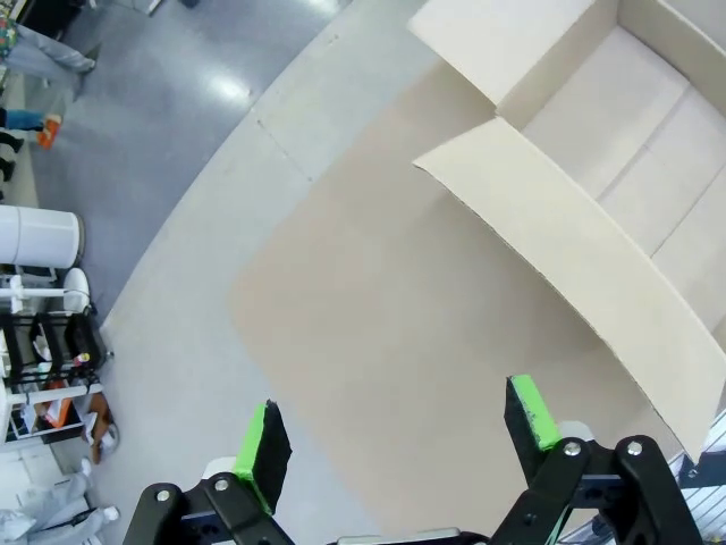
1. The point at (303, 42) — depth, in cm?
165.4
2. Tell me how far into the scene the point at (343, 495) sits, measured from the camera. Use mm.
1437
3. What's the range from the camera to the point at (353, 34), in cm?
155.4
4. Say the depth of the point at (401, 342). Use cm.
51.3
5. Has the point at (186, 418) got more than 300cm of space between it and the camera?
No
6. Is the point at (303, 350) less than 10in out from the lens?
No
